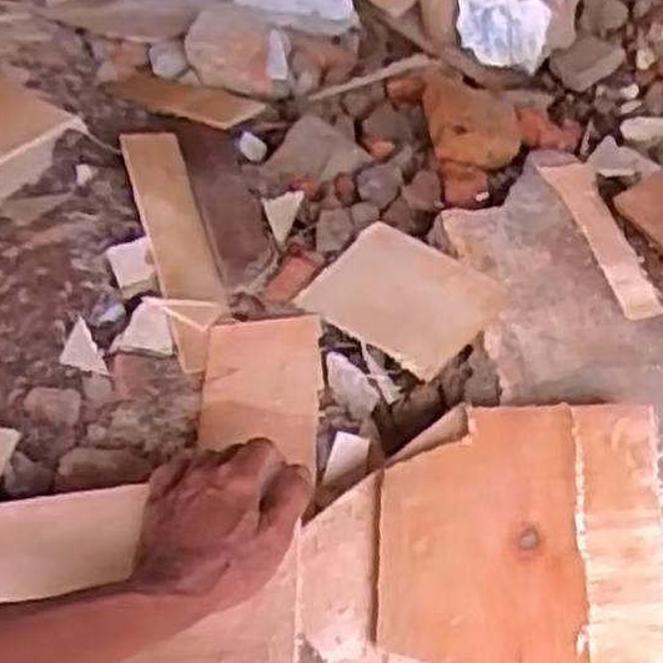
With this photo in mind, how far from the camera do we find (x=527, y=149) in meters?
1.026

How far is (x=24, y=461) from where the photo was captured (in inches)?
32.22

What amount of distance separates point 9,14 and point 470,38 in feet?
1.798

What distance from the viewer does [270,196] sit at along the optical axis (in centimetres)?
100.8

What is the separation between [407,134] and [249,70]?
19.9cm

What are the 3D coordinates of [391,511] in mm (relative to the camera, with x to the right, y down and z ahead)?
(43, 126, 696)

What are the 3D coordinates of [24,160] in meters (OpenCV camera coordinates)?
(-0.273, -0.152, 0.930)

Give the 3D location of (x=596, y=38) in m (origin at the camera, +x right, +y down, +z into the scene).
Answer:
(0.311, -0.343, 1.162)

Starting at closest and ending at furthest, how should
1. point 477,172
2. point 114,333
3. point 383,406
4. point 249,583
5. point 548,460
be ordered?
point 249,583 < point 548,460 < point 383,406 < point 114,333 < point 477,172

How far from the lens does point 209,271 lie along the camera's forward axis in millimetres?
933

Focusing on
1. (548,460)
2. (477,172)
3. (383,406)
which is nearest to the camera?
(548,460)

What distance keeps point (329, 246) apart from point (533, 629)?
0.430m

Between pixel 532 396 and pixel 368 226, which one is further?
pixel 368 226

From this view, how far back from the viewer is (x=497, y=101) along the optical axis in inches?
42.70

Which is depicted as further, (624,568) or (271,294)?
(271,294)

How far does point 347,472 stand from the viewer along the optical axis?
780 millimetres

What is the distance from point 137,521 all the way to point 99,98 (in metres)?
0.661

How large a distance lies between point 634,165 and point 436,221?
0.210m

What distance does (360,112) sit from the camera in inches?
43.33

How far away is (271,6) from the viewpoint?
1237 mm

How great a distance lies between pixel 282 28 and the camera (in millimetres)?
1237

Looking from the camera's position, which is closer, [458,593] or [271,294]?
[458,593]

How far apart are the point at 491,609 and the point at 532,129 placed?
0.570 metres
